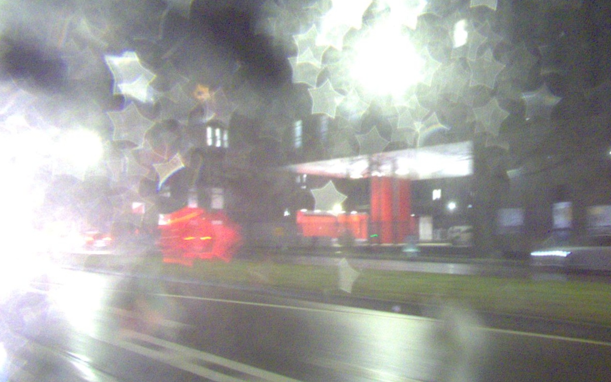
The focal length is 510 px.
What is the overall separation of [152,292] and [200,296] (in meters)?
1.49

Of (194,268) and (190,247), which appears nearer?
(194,268)

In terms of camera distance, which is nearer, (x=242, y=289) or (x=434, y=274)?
(x=242, y=289)

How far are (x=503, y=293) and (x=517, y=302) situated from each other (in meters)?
1.47

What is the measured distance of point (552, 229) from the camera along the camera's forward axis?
90.7 ft

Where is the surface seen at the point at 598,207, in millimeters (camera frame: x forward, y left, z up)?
(25776, -15821, -832)

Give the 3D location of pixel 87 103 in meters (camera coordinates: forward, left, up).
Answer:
(82.06, 32.43, 12.67)

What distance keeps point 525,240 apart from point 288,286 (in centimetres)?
2253

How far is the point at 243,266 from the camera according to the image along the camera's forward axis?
16.9 metres

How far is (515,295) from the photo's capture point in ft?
29.5

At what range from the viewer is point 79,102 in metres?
84.4

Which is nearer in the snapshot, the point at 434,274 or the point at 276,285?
the point at 276,285

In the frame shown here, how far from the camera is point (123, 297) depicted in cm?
1155

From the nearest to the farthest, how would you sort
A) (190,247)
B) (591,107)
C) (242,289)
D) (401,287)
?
(401,287) < (242,289) < (591,107) < (190,247)

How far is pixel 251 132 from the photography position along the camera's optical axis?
123 feet

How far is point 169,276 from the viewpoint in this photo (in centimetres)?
1424

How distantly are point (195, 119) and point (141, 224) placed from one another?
16.4 metres

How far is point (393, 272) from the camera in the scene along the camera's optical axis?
13828 mm

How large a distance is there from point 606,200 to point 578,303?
70.2 ft

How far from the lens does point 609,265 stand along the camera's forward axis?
15888 mm

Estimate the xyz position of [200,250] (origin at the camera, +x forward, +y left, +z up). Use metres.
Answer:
(36.24, 7.15, -4.05)

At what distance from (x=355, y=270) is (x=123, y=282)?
6.44m

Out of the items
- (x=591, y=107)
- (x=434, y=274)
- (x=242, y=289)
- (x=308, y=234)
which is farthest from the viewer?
(x=308, y=234)
